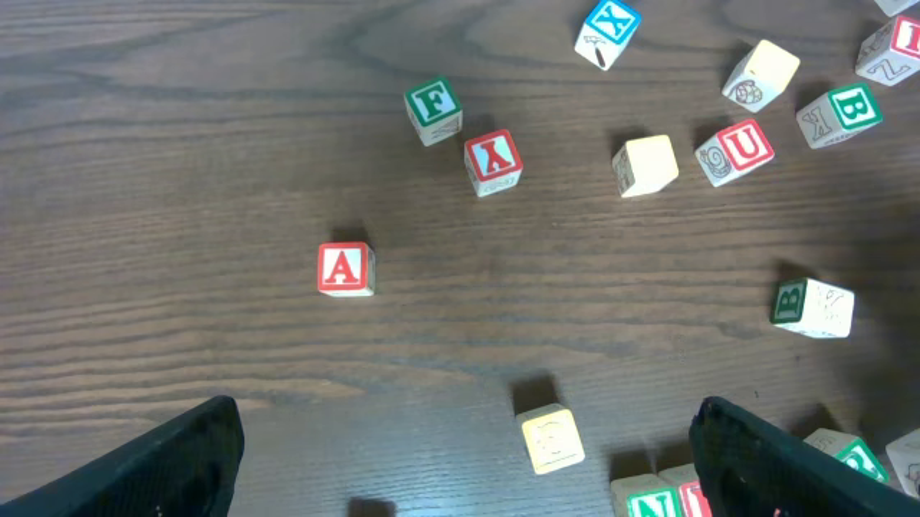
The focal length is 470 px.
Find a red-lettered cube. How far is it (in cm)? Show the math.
Pixel: (347, 275)
Edges: (318, 269), (374, 269)
Size in pixels = 374 − 318 = 56 px
Physical size ≈ 3.4 cm
Distance = focal length × physical size ÷ size in pixels = 470 × 3.4 ÷ 56 = 28.5 cm
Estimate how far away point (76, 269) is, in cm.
31.6
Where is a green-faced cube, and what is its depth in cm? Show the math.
Pixel: (812, 308)
Edges: (807, 334), (821, 282)
Size in pixels = √((821 − 807)² + (334 − 282)²) = 54 px
Physical size ≈ 3.4 cm
Distance = focal length × physical size ÷ size in pixels = 470 × 3.4 ÷ 54 = 29.6 cm
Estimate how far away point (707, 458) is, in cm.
8.6
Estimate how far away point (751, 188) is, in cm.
33.2
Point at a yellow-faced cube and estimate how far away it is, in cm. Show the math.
Pixel: (548, 422)
Edges: (542, 408), (561, 467)
Size in pixels = √((561 − 542)² + (467 − 408)²) = 62 px
Physical size ≈ 3.4 cm
Distance = focal length × physical size ÷ size in pixels = 470 × 3.4 ÷ 62 = 25.8 cm
